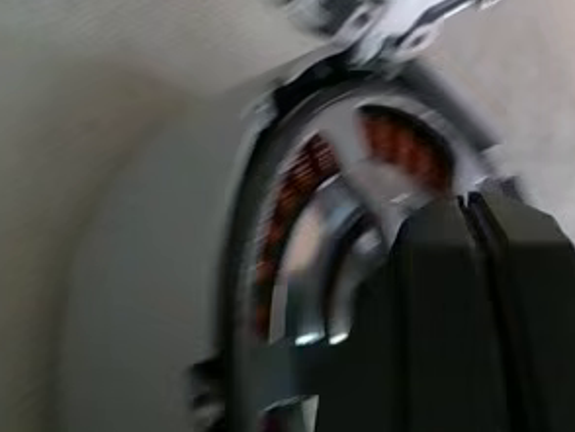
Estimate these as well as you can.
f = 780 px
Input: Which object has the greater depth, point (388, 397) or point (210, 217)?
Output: That's point (210, 217).
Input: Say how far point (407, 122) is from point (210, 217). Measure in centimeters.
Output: Looks like 5.3 centimetres.
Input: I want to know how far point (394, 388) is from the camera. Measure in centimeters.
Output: It's roughly 6.3 centimetres from the lens.
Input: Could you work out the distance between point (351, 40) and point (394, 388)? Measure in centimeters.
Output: Roughly 7.4 centimetres in a straight line.
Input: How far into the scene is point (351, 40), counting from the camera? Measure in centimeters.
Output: Its depth is about 12.3 centimetres.
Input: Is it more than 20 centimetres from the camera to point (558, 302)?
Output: no
